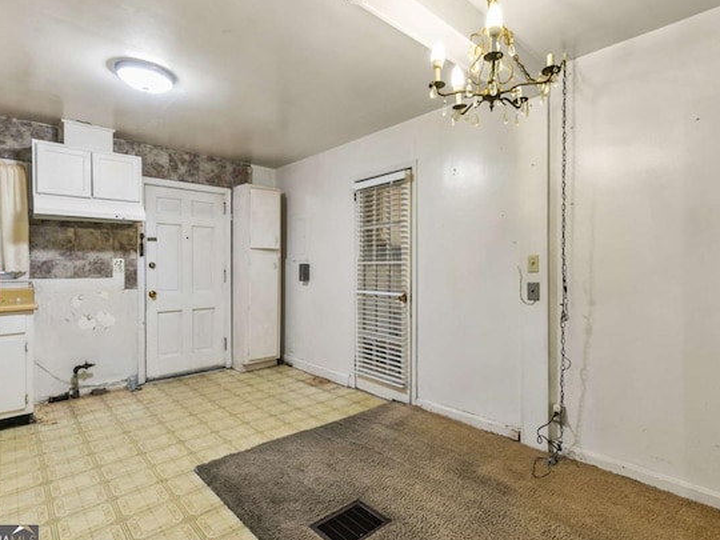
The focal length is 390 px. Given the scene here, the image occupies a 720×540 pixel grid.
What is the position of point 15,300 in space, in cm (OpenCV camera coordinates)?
(-291, 26, 346)

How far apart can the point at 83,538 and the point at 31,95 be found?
10.0ft

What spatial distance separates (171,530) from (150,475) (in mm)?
614

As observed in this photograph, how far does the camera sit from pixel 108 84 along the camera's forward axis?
2.84 m

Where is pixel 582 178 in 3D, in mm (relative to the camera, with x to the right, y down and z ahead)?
(1403, -580, 2379)

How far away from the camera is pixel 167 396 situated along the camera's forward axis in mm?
3873

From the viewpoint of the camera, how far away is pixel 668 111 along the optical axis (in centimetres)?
204

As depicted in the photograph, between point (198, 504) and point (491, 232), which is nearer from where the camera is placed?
point (198, 504)

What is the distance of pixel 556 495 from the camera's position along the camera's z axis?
2.07 m

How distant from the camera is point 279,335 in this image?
4.91m

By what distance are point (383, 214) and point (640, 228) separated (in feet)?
6.88

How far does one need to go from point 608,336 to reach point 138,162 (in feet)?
13.9

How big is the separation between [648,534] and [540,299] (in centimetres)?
131

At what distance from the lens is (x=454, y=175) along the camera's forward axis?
3.11m

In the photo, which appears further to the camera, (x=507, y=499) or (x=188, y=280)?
(x=188, y=280)

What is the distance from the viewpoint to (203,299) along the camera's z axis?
4704 mm

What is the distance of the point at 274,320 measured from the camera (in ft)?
15.8

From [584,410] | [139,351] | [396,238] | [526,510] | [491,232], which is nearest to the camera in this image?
[526,510]

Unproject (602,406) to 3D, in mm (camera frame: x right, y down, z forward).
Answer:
(1477, 828, 2298)

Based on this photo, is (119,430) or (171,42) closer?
(171,42)

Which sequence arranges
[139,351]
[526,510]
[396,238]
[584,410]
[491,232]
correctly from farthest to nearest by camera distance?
[139,351] → [396,238] → [491,232] → [584,410] → [526,510]

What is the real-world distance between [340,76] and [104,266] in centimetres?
308

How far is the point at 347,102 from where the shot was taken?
3069 mm
